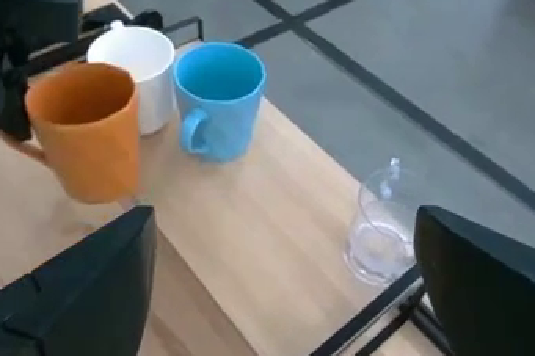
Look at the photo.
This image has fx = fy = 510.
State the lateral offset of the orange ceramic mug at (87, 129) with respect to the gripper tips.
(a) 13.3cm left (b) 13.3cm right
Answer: (a) 13.3cm left
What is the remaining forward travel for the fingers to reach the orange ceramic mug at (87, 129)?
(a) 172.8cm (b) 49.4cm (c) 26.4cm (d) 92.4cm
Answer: (c) 26.4cm
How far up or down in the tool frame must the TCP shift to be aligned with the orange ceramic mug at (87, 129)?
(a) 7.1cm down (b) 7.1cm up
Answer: (a) 7.1cm down
